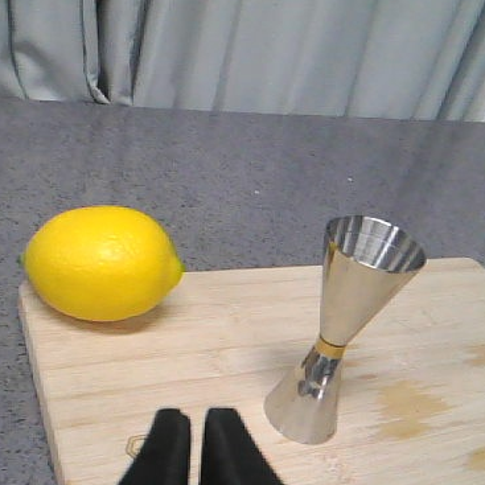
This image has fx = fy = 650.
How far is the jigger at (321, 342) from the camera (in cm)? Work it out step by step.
Physical span: about 12.2 cm
Edge pixels: (276, 428), (387, 222)
Span in pixels = sqrt((387 - 276)^2 + (428 - 222)^2) = 234 px
Distance = focal length * physical span / span in pixels = 650 * 12.2 / 234 = 33.9 cm
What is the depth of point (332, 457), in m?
0.340
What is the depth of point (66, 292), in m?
0.350
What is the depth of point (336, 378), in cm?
33.5
